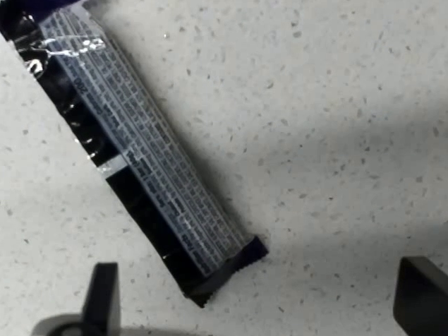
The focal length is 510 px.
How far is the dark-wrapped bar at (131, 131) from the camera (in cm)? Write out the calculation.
Actual size ≈ 3.8 cm
Opposite edges: (91, 160), (161, 111)
Size in the image = sqrt((161 - 91)^2 + (160 - 111)^2) = 85 px
Depth = focal length * actual size / size in the image = 510 * 3.8 / 85 = 22.8 cm
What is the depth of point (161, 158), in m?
0.223
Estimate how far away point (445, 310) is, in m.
0.131
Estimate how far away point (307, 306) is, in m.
0.262
